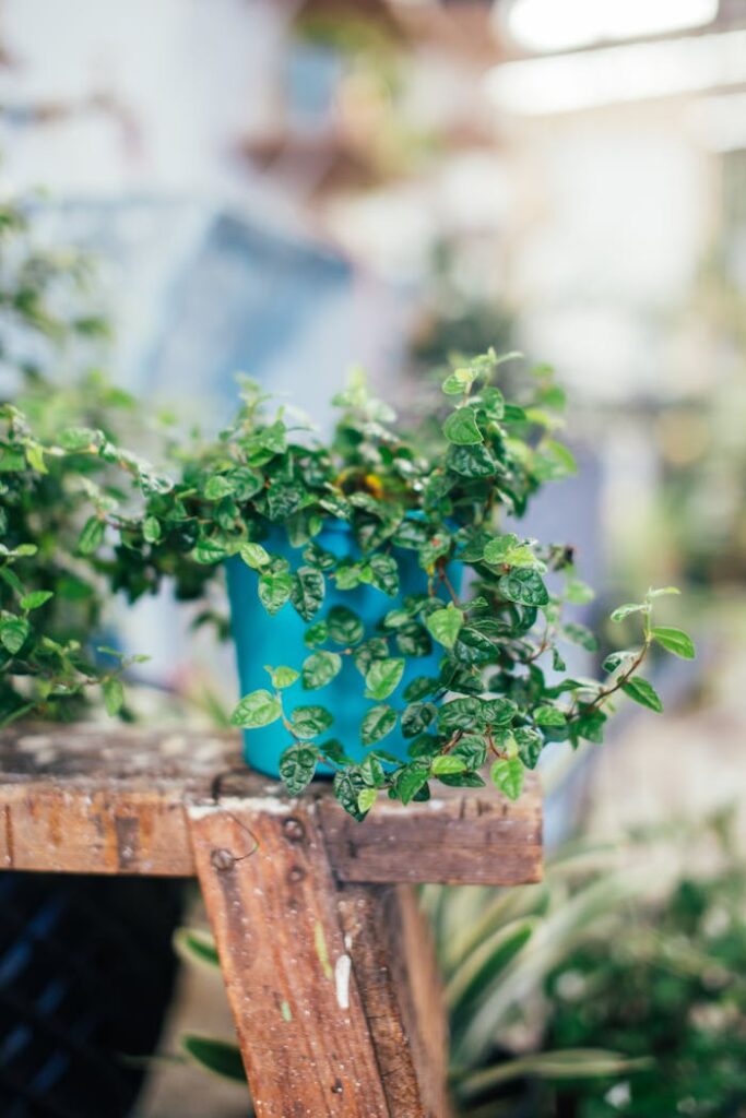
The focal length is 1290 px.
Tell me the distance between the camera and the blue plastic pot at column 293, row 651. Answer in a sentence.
The z-distance from the camera to the blue plastic pot at column 293, row 651 is 25.2 inches.
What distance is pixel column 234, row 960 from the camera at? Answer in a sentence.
Relative to the camera, pixel column 234, row 960 sits at a depth of 25.2 inches.
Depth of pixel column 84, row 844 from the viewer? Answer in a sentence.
The picture puts pixel column 84, row 844 at a depth of 25.9 inches.
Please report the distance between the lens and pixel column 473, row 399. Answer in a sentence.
Pixel column 473, row 399 sits 23.9 inches from the camera.
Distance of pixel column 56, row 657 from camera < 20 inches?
nope
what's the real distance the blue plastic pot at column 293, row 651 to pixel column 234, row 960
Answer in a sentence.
The estimated distance from pixel column 234, row 960 to the blue plastic pot at column 293, row 651 is 6.2 inches.
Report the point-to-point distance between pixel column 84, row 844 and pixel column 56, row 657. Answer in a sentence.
Taking depth into account, pixel column 84, row 844 and pixel column 56, row 657 are 3.8 inches apart.
